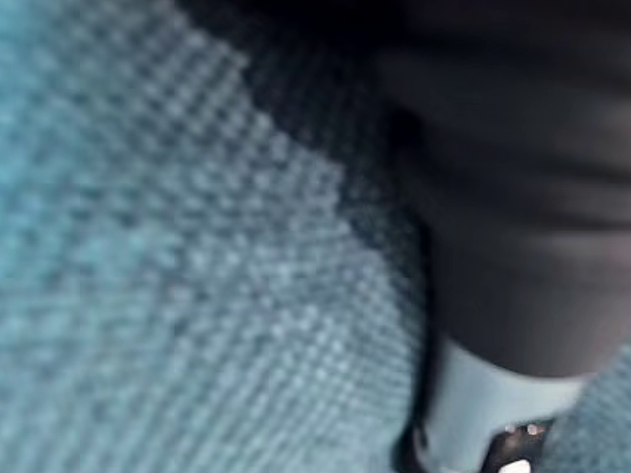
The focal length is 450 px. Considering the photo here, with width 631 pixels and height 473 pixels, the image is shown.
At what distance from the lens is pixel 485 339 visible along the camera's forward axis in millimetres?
77

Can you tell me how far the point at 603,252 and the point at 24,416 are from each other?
9.7 cm

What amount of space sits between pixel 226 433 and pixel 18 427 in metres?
0.033

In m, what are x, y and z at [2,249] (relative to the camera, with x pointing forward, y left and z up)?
(0.073, 0.046, -0.002)

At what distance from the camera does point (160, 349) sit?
0.082 meters

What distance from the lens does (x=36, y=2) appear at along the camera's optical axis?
8.7cm

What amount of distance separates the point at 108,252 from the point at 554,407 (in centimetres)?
8.3

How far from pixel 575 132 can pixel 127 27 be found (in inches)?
3.17

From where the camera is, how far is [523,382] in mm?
75

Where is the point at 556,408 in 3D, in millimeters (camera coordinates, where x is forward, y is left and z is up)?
(75, -44, -32)

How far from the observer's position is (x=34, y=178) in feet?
0.256

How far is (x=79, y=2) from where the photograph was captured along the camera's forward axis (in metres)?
0.089

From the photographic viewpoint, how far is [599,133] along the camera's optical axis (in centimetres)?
7.1

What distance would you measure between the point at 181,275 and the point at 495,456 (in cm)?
6.3

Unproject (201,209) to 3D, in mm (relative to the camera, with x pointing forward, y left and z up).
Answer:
(87, 21, 5)

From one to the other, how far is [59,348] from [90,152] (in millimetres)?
33

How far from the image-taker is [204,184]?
88 millimetres

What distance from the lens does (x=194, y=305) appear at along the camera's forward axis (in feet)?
0.275
